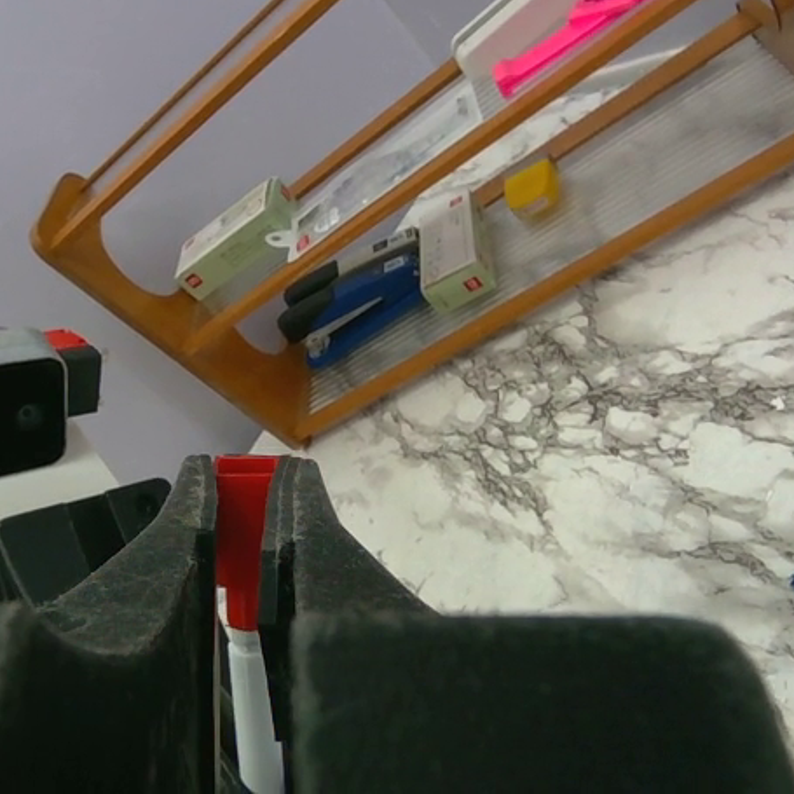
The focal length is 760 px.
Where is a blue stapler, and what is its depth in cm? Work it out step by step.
Location: (355, 295)
Endpoints: (289, 340), (418, 254)
Size in the image = √((418 - 289)² + (340 - 254)²) = 155 px
Real size ≈ 15.2 cm
Distance from the camera = focal length × real size / size in the image = 760 × 15.2 / 155 = 74.5 cm
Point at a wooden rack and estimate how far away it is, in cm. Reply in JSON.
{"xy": [756, 96], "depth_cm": 55.7}
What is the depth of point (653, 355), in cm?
49.3
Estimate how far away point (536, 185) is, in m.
0.642
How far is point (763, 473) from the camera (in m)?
0.398
